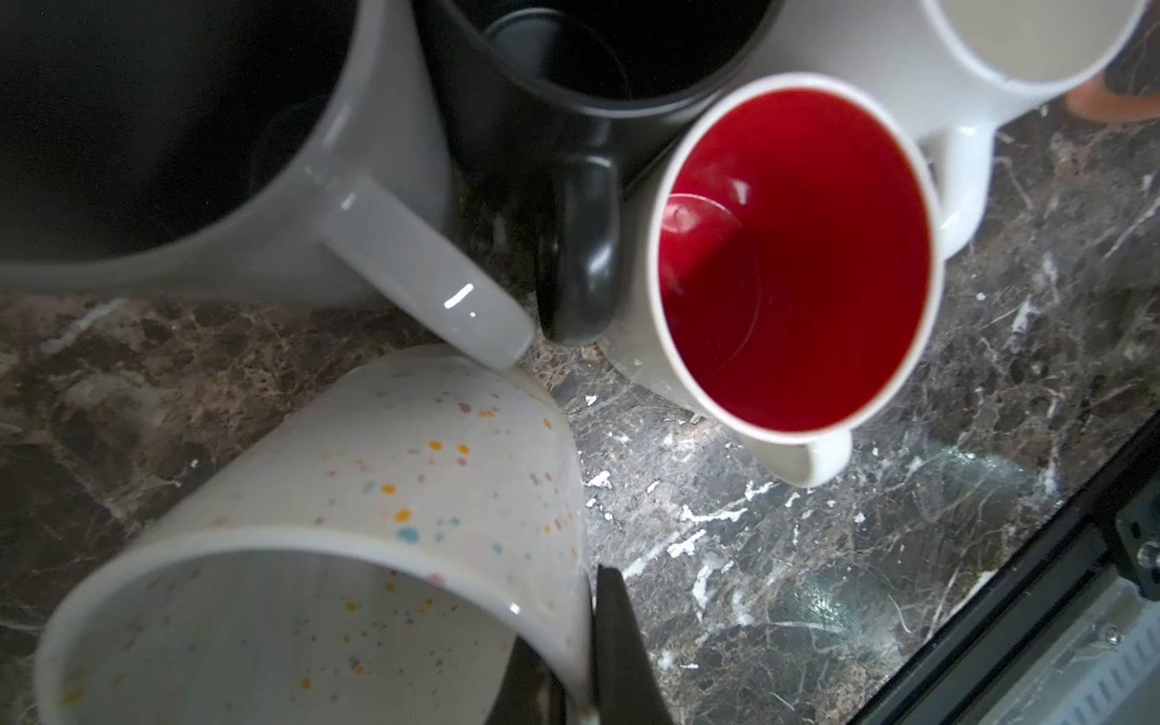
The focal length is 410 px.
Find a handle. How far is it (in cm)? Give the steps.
Position in the image: (376, 235)
Opposite edges: (399, 306), (451, 243)
Span in the image = sqrt((451 - 399)^2 + (306 - 243)^2) = 82 px
True span: about 1.3 cm
Depth = focal length * true span / span in the image = 410 * 1.3 / 82 = 6.5 cm
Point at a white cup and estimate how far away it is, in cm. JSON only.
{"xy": [960, 64], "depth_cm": 9.7}
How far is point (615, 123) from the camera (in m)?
0.075
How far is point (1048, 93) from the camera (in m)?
0.101
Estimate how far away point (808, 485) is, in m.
0.132
